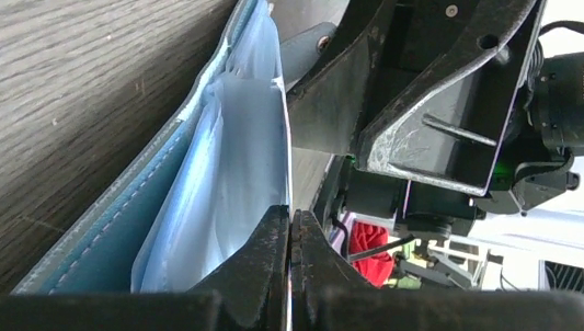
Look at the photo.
| pixel column 294, row 91 camera distance | 19.4 centimeters. |
| pixel column 4, row 197 camera range | 8.4 centimeters. |
| pixel column 488, row 283 → pixel column 38, row 230 length | 105.4 centimeters. |
| front-most of pixel column 38, row 230, pixel column 488, row 283 | Pixel column 38, row 230. |
| camera range to pixel column 151, row 277 | 11.0 centimeters. |
| sensor-to-pixel column 148, row 54 distance | 12.1 centimeters. |
| pixel column 294, row 91 / pixel column 148, row 54 distance | 8.2 centimeters. |
| pixel column 249, row 192 depth estimate | 14.0 centimeters. |
